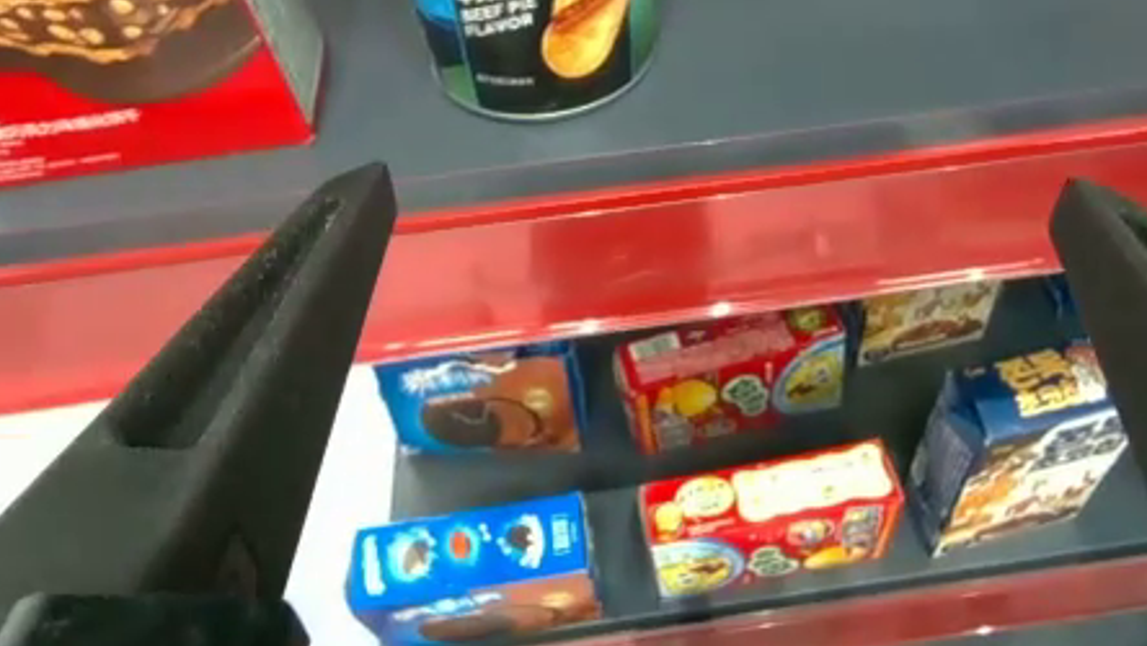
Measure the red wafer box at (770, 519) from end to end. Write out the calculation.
Actual size ~ 15.0 cm
Edges: (650, 543), (901, 494)
Size in pixels = sqrt((901 - 650)**2 + (543 - 494)**2) = 256 px
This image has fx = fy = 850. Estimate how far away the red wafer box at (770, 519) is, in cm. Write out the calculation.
Distance = focal length * actual size / size in pixels = 850 * 15.0 / 256 = 49.8 cm
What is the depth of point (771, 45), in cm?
23.7
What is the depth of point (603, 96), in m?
0.22
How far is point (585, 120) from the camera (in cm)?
21.9
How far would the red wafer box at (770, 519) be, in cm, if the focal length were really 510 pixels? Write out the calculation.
Distance = focal length * actual size / size in pixels = 510 * 15.0 / 256 = 29.9 cm
